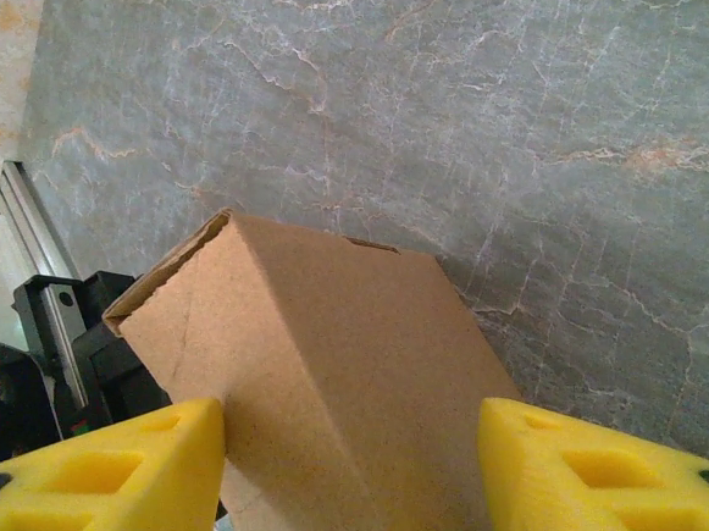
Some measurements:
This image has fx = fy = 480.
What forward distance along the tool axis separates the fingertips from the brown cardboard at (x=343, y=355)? About 0.007 meters.
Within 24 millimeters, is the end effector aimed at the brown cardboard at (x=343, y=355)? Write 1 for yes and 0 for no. 1
